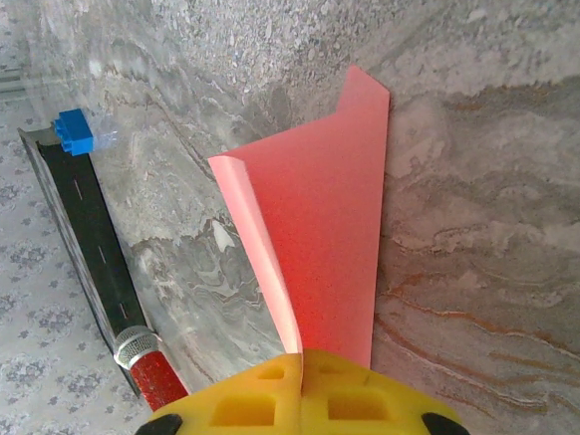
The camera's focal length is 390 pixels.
the point at <345, 373> range from camera (centimetres): 7.8
nearest pick (the point at <262, 370>, the point at <51, 97>): point at <262, 370>
depth to the point at <483, 93> (centimetres): 7.7
